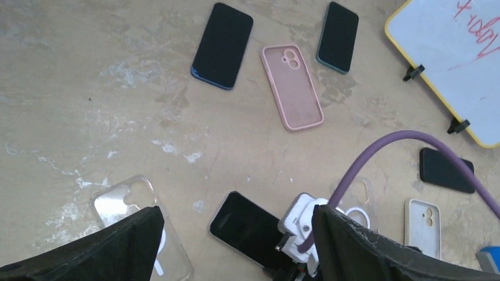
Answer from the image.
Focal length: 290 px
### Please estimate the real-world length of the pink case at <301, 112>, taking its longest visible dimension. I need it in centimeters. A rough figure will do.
15 cm

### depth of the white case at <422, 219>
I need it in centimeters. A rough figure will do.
52 cm

